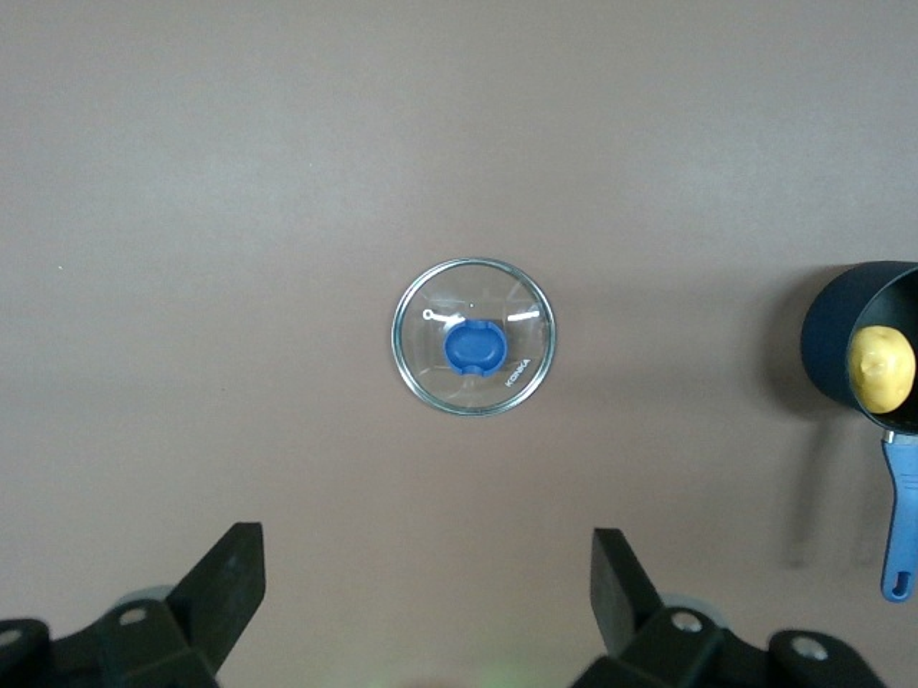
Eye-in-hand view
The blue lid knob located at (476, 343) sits 0.526 metres from the camera.
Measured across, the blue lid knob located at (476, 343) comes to 0.060 metres.
